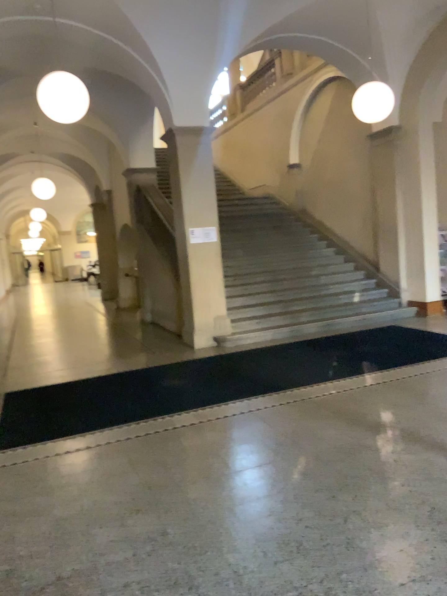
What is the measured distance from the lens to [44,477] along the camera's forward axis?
3.55 metres

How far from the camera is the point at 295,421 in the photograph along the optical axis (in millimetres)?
4227

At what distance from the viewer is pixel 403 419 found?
13.3 feet

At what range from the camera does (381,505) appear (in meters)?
2.82

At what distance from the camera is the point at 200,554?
254cm

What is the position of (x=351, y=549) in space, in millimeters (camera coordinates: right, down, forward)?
(639, 1276, 2461)

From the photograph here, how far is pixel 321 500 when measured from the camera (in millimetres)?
2918

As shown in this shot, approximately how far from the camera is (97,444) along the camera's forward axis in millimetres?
4059

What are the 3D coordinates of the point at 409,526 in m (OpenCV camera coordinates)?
(0.98, 1.23, 2.61)

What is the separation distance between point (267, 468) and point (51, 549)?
144 cm

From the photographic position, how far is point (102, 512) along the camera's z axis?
300cm

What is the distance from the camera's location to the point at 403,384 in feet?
16.0

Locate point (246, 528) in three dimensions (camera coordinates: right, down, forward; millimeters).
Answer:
(133, 1294, 2715)

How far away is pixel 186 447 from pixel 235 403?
1053 mm
